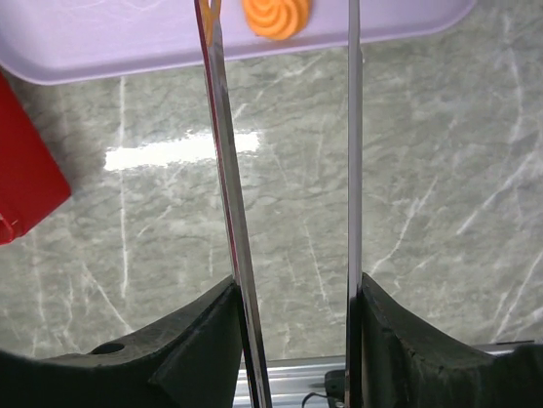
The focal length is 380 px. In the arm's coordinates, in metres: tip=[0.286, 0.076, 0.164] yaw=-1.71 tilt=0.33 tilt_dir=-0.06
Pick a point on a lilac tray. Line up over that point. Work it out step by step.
Lilac tray: pixel (49, 41)
Spot straight below the gripper: (314, 147)
Error right in the picture ~ -0.170 m
Error up in the picture ~ 0.073 m
Picture right, in the arm's axes = (cos(yaw), sin(yaw)) = (cos(-1.71), sin(-1.71)) = (-0.139, -0.990)
Picture up, in the arm's axes = (-sin(yaw), cos(yaw)) = (0.990, -0.139)
Move = error right * picture right + error up * picture up = -0.170 * (-0.139, -0.990) + 0.073 * (0.990, -0.139) = (0.096, 0.158) m
Target = tip + move = (0.286, 0.076) + (0.096, 0.158) = (0.382, 0.234) m
Distance to move = sqrt(0.096**2 + 0.158**2) = 0.185 m
Lined up to begin with (within 0.02 m)? 0.185 >= 0.02, so no
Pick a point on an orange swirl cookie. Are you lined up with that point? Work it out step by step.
Orange swirl cookie: pixel (277, 20)
Spot straight below the gripper: (314, 147)
Error right in the picture ~ -0.021 m
Error up in the picture ~ 0.084 m
Picture right, in the arm's axes = (cos(yaw), sin(yaw)) = (cos(-1.71), sin(-1.71)) = (-0.139, -0.990)
Picture up, in the arm's axes = (-sin(yaw), cos(yaw)) = (0.990, -0.139)
Move = error right * picture right + error up * picture up = -0.021 * (-0.139, -0.990) + 0.084 * (0.990, -0.139) = (0.086, 0.009) m
Target = tip + move = (0.286, 0.076) + (0.086, 0.009) = (0.372, 0.085) m
Distance to move = sqrt(0.086**2 + 0.009**2) = 0.086 m
Lined up (within 0.02 m)? 0.086 >= 0.02, so no
